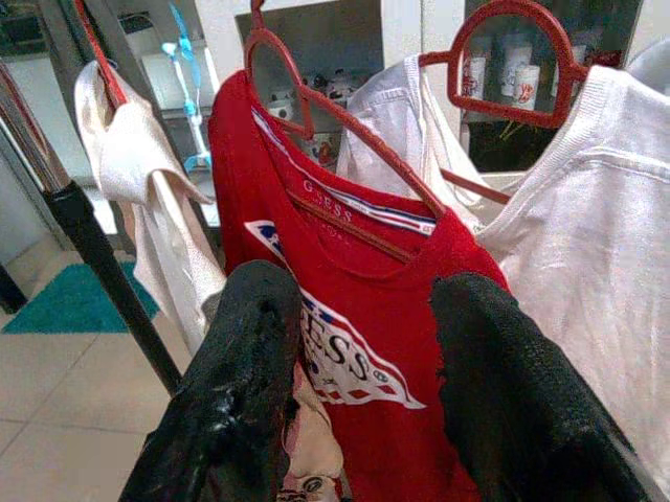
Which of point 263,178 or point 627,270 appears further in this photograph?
point 263,178

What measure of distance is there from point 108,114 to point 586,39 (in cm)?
76.4

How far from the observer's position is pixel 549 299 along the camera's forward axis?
9.15 inches

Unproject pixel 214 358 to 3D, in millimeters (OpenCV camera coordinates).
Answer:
(-19, 17, 65)

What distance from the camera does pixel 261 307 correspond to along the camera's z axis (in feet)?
0.250

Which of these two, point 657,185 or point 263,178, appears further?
point 263,178

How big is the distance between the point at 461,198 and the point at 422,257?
9.8 centimetres

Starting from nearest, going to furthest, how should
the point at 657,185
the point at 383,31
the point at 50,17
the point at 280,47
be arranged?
the point at 657,185 < the point at 280,47 < the point at 383,31 < the point at 50,17

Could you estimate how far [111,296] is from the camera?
43.0 centimetres

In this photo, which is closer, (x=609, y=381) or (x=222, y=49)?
(x=609, y=381)

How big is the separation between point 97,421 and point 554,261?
1.074 m

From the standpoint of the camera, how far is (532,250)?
22.7 centimetres

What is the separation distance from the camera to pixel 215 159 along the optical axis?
0.312 meters

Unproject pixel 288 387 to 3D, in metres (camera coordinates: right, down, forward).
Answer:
(-0.008, 0.025, 0.074)

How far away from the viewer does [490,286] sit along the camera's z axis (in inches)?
3.44

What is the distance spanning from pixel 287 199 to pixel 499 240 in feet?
0.442

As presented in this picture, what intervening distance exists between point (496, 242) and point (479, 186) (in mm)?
59

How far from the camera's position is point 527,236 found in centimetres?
22.6

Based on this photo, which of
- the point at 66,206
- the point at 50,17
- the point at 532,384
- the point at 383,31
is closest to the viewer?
the point at 532,384

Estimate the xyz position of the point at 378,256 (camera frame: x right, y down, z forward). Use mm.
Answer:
(25, 6, 244)

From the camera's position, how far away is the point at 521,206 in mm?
218

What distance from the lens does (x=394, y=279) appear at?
0.237 m
